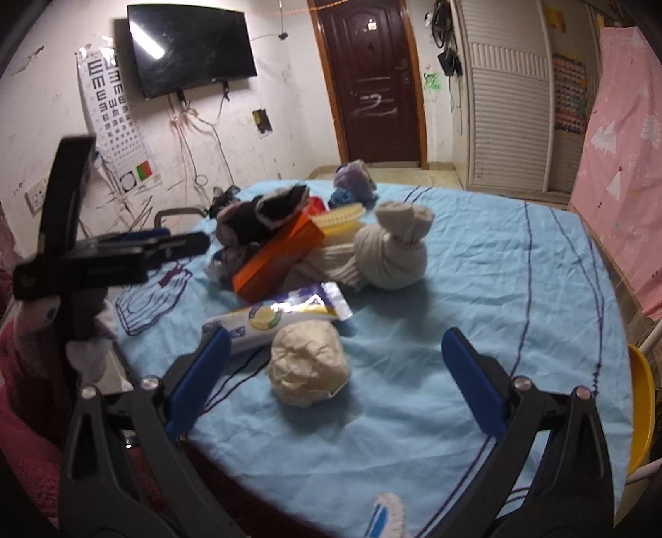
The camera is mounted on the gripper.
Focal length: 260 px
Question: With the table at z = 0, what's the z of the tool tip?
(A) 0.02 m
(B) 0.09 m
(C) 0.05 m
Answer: C

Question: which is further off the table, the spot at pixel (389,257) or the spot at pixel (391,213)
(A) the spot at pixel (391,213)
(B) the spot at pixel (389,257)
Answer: A

